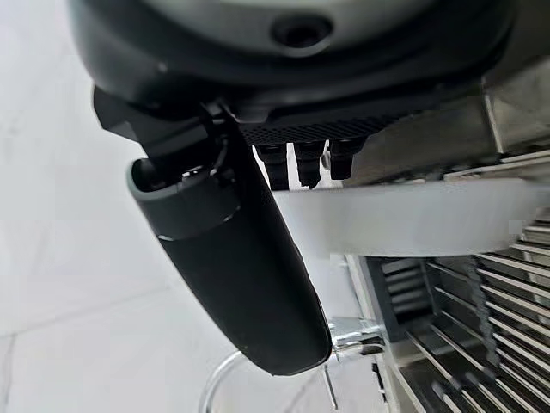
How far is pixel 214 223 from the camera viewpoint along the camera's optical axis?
0.198 ft

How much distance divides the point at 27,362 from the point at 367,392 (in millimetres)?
670

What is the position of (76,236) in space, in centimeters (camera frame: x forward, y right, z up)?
(50.4, -38.3, -3.9)

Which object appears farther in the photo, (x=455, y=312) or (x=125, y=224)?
(x=125, y=224)

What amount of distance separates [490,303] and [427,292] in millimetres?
95

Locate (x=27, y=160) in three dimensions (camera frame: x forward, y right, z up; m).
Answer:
(0.510, -0.488, 0.110)

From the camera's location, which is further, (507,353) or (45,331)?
(45,331)

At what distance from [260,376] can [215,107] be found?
0.55 m

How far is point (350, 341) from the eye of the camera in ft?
1.23

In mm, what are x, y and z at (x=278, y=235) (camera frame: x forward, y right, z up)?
(68, 1, -5)

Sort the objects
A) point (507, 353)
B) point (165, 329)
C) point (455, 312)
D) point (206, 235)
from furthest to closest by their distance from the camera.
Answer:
1. point (165, 329)
2. point (455, 312)
3. point (507, 353)
4. point (206, 235)

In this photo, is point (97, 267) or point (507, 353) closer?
point (507, 353)

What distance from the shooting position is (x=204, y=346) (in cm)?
49.9

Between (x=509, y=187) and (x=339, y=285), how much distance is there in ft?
1.36

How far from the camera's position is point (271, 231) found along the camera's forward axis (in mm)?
66

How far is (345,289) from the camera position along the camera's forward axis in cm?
49.0

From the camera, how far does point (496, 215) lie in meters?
0.11

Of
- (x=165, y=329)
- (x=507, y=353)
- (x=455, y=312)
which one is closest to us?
(x=507, y=353)

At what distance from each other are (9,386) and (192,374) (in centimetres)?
38.9

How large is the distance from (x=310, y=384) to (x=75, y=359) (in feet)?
1.51

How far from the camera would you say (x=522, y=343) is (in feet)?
0.68

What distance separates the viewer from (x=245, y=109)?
2.18 inches

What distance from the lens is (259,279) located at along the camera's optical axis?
67mm
